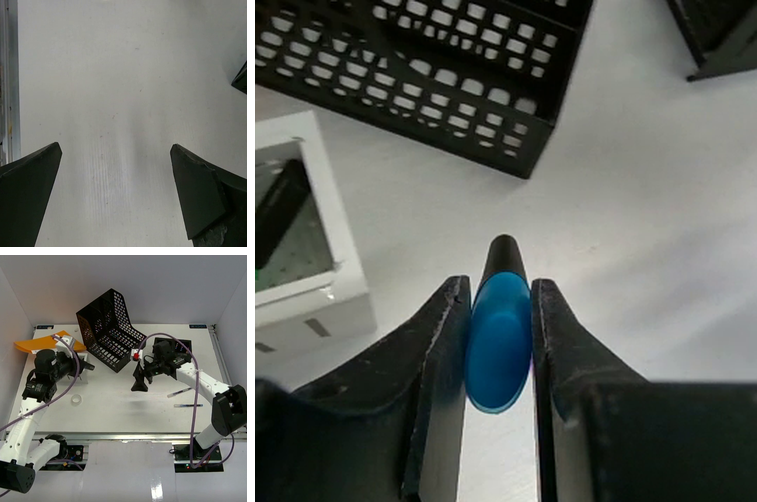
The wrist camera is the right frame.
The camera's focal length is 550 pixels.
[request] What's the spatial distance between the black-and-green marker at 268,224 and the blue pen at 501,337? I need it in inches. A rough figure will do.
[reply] 9 in
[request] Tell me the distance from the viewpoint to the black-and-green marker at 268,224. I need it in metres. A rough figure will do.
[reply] 0.31 m
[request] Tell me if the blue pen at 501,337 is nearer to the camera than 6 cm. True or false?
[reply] false
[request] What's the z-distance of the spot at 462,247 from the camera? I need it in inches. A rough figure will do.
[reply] 17 in
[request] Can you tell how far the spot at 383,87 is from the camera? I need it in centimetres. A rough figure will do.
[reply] 39 cm
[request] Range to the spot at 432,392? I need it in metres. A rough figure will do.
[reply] 0.08 m
